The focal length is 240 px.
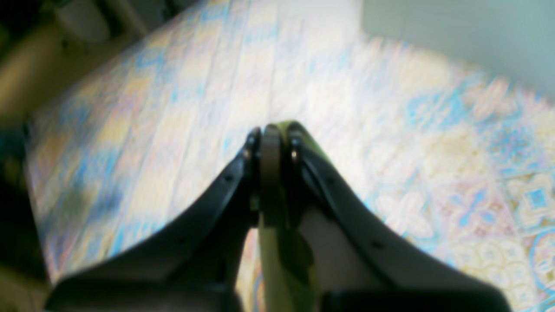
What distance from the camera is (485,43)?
38.6 centimetres

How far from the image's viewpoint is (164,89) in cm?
63.1

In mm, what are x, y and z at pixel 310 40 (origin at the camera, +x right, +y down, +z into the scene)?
(83, -292, 598)

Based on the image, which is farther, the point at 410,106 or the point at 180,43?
the point at 180,43

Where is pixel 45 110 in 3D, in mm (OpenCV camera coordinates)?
(-702, -138, 709)

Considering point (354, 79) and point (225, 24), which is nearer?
point (354, 79)

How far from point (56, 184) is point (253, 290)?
52.2cm

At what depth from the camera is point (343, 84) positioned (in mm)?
500

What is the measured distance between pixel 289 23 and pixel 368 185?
51.7cm

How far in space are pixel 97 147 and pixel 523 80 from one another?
86.8 centimetres

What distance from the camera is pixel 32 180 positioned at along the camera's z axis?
1.825ft

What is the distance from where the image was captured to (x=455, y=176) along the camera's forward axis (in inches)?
13.91

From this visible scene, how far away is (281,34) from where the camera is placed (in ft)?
2.11

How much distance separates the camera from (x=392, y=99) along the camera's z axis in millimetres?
452

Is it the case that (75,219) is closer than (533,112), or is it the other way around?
(533,112)

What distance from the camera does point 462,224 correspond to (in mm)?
319

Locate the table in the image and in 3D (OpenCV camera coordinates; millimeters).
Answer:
(433, 151), at (250, -8, 381)

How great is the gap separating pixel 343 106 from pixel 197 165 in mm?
312
